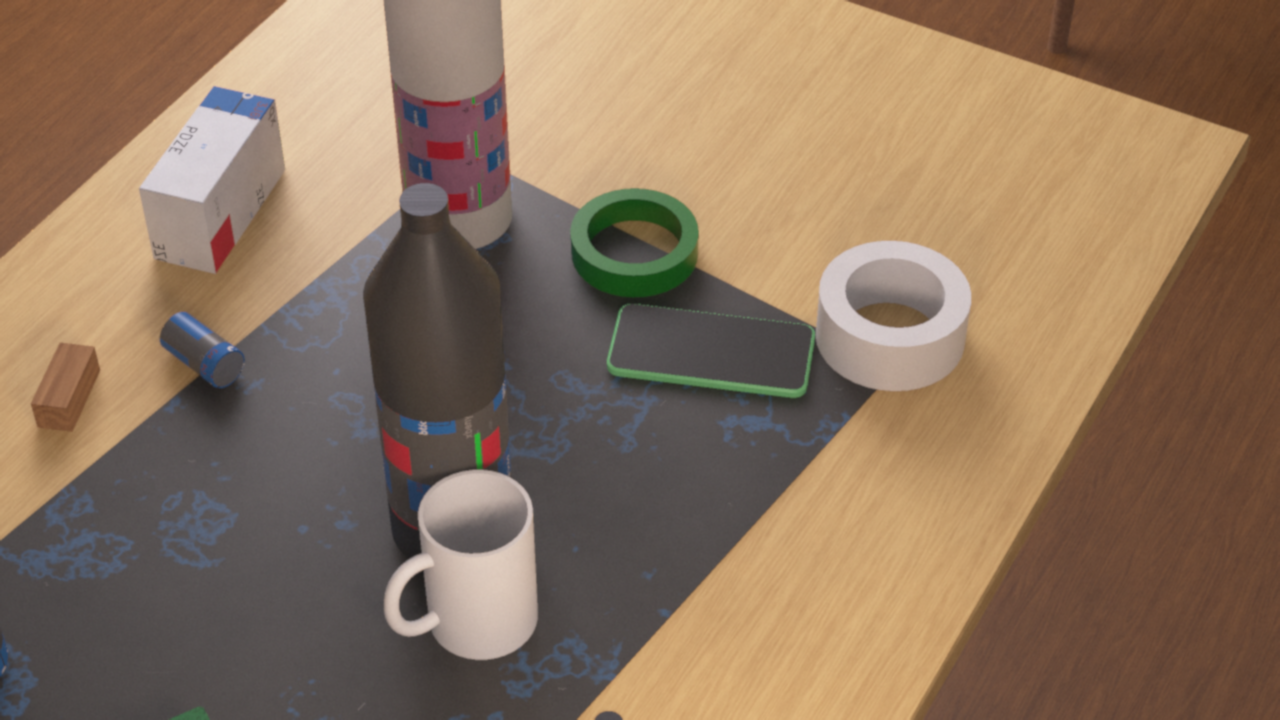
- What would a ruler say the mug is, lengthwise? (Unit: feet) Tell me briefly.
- About 0.4 feet, I think.
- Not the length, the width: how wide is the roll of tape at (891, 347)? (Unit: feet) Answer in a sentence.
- It's about 0.4 feet across.
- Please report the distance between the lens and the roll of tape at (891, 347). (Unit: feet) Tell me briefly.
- 5.5 feet or so.
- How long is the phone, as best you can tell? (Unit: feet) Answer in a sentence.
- My estimate is 0.5 feet.
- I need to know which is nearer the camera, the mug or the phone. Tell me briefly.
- the mug
